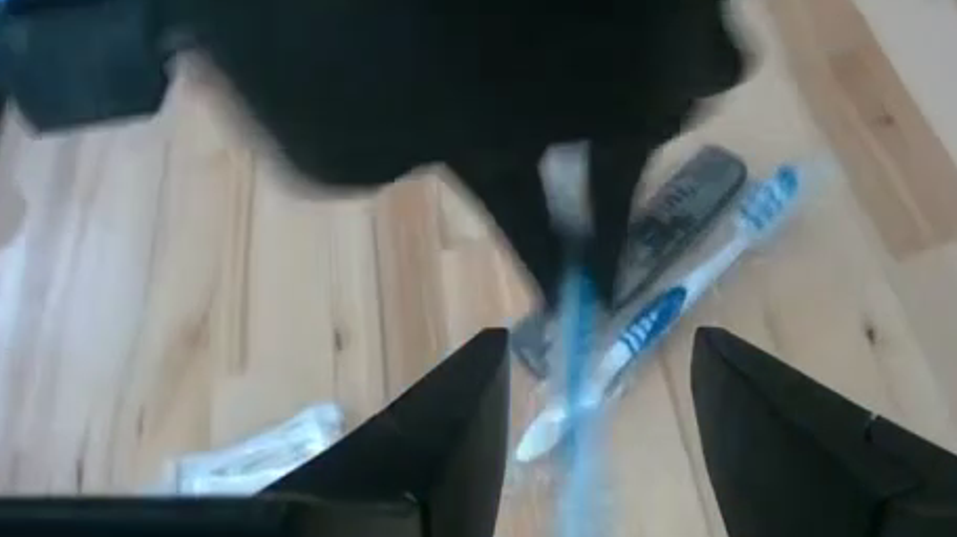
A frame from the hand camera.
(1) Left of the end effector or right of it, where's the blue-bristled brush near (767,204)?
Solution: The blue-bristled brush near (767,204)? right.
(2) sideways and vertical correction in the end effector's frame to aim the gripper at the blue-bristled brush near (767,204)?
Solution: It's 0.074 m right and 0.026 m down.
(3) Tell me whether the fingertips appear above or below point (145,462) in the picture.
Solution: The fingertips appear above point (145,462) in the picture.
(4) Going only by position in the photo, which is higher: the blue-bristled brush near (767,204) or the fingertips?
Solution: In the photo, the blue-bristled brush near (767,204) appears higher than the fingertips.
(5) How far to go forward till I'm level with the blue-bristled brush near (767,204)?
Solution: About 0.159 m, forward only.
